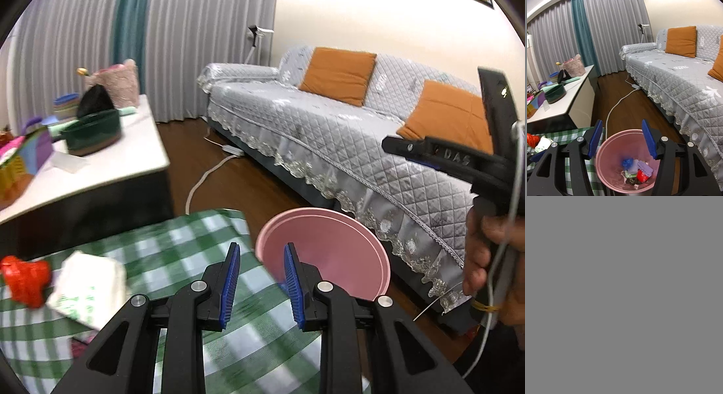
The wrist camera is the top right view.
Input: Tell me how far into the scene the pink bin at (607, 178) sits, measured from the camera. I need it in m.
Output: It's about 0.237 m away.
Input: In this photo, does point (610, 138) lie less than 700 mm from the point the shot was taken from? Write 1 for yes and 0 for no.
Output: 1
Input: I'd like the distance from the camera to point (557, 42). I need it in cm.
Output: 141.7 cm or so.
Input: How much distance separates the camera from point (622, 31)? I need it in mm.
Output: That's 1709 mm.
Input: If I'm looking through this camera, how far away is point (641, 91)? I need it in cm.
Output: Roughly 116.0 cm.
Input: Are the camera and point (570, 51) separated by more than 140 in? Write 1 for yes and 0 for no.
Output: 0
